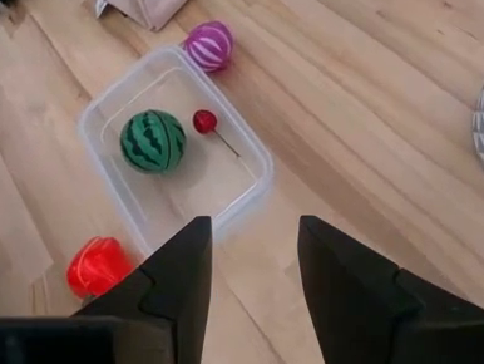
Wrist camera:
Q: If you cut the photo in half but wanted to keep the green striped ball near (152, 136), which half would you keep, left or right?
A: left
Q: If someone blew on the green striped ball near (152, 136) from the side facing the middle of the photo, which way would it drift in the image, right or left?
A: left
